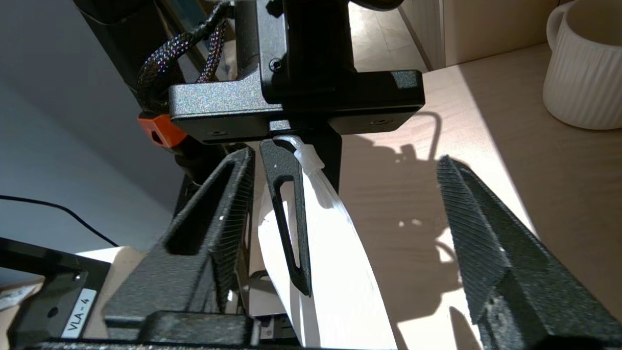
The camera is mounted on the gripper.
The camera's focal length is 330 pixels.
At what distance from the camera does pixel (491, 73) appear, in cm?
approximately 40.1 centimeters
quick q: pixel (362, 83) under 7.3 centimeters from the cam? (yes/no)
no
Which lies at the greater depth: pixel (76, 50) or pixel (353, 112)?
pixel (76, 50)
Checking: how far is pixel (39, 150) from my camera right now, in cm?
approximately 88.3 centimeters
